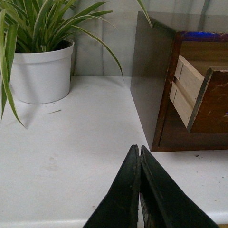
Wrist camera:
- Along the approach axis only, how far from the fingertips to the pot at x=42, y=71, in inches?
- The remaining forward travel before the fingers are even with the pot at x=42, y=71 is 12.8 inches.
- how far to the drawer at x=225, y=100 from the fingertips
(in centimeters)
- The distance separating the drawer at x=225, y=100 from the fingertips is 13.6 centimeters.
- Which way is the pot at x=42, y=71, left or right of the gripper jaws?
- The pot at x=42, y=71 is positioned to the gripper's left.
